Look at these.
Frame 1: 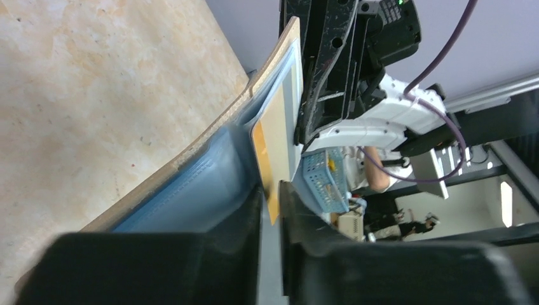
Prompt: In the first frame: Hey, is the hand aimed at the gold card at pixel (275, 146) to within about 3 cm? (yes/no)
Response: Yes

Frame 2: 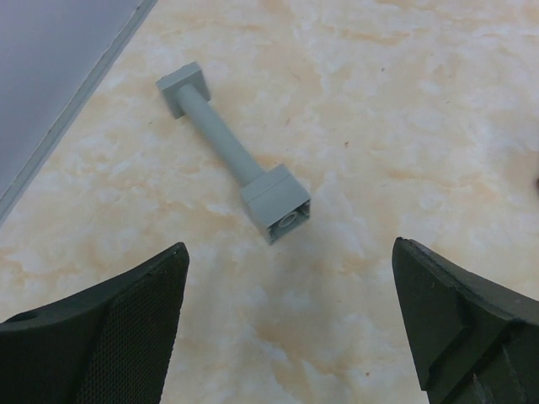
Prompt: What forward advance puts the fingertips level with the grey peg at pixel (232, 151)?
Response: 9.2 cm

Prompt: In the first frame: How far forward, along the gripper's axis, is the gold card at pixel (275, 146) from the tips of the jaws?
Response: 1.5 cm

